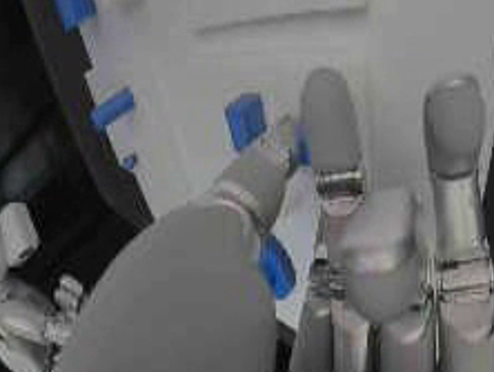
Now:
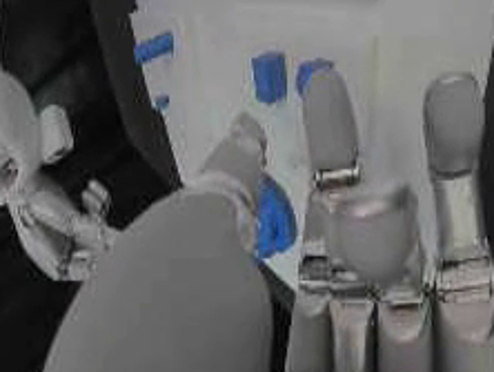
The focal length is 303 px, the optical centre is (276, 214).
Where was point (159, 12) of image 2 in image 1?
[114, 67]
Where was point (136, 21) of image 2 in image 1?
[92, 80]
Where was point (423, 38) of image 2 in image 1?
[424, 52]
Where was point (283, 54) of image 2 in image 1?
[260, 95]
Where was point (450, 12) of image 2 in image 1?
[453, 17]
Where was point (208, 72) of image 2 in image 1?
[175, 124]
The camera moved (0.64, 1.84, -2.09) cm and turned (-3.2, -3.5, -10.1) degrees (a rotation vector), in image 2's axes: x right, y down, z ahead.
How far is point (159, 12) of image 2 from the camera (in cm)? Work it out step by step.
Match in image 1: (114, 67)
Lens distortion: too large to triangulate
Depth ≈ 29.4 cm
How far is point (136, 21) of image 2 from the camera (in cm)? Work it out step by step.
Match in image 1: (92, 80)
Lens distortion: too large to triangulate
Depth ≈ 35.2 cm
